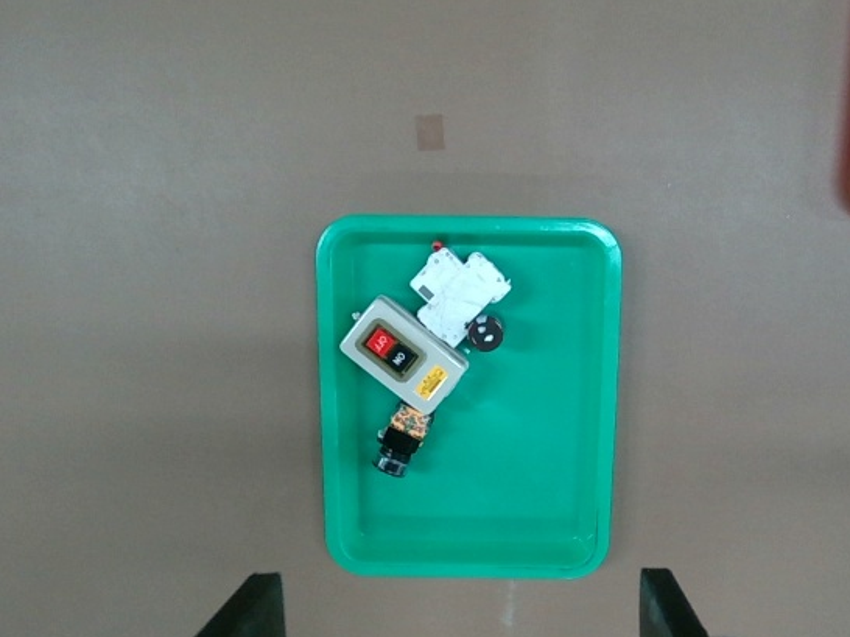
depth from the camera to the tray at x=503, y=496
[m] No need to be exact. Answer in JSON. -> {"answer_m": 0.58}
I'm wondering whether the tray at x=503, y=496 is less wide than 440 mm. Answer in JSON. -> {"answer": true}
